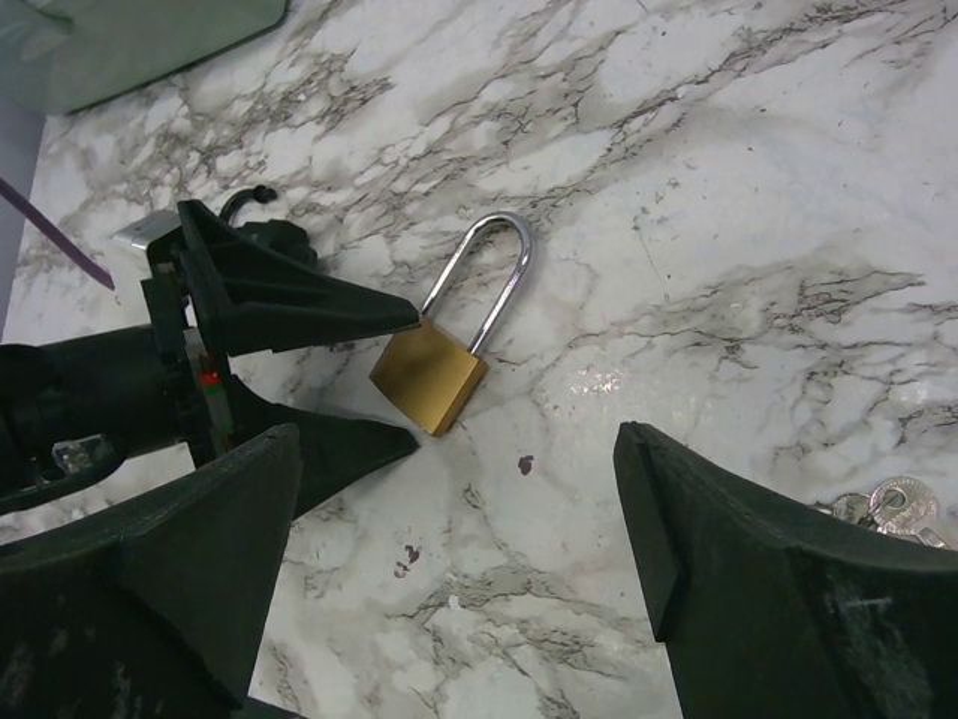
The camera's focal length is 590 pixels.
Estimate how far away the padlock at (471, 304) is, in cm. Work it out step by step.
True size ≈ 11.3 cm
Endpoints: (401, 411), (526, 224)
Apparent size = √((526 - 401)² + (411 - 224)²) = 225 px
Depth = focal length × true size / apparent size = 590 × 11.3 / 225 = 29.6 cm
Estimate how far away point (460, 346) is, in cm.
29.0
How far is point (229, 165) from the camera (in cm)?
45.7
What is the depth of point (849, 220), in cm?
22.2
